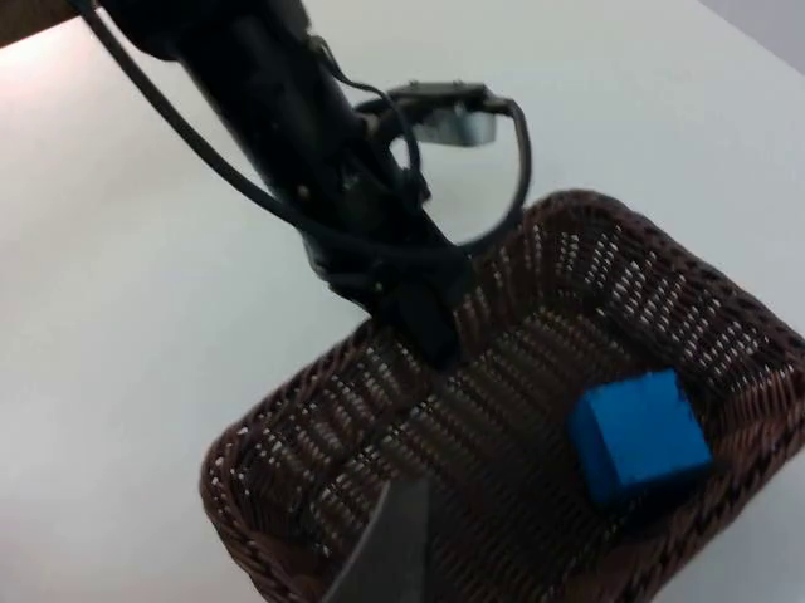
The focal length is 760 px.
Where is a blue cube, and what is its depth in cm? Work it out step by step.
Position in the image: (635, 432)
Endpoints: (578, 458), (694, 419)
Span in pixels = sqrt((694 - 578)^2 + (458 - 419)^2) = 122 px
Real span: about 7.0 cm
Depth = focal length * real span / span in pixels = 760 * 7.0 / 122 = 43.6 cm
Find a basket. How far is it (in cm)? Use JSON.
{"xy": [588, 300], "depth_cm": 50.2}
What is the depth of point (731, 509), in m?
0.364
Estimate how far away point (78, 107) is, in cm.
62.3
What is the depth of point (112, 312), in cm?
52.2
